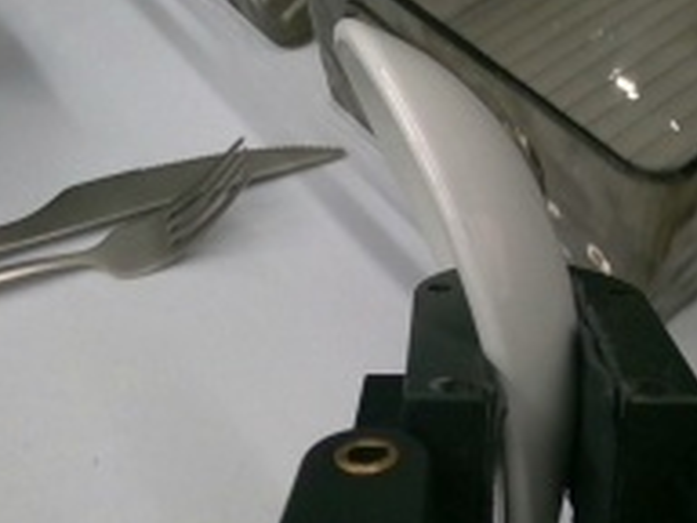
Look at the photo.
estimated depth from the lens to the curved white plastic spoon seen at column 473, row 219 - 9.1 cm
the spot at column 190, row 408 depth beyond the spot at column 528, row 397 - 15.1 cm
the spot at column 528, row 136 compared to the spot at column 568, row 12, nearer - The spot at column 528, row 136
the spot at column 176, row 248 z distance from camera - 26.6 cm
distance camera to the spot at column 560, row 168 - 18.6 cm
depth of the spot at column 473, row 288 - 8.7 cm
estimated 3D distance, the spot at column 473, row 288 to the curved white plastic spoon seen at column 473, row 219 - 0.9 cm
